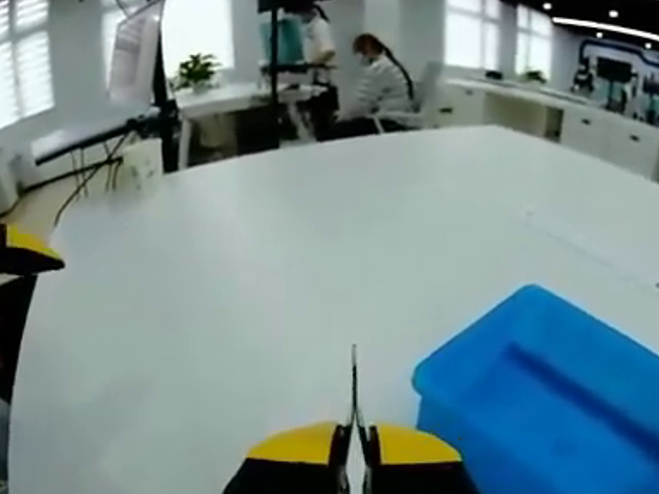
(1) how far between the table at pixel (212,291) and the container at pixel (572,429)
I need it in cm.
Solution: 29.9 cm
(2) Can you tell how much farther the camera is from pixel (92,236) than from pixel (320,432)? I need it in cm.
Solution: 32.3 cm
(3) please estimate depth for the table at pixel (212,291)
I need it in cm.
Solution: 31.1 cm
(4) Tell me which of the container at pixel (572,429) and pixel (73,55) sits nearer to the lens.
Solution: the container at pixel (572,429)
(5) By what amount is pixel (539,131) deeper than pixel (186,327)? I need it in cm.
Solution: 302.6 cm
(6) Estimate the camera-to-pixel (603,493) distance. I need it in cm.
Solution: 12.2 cm
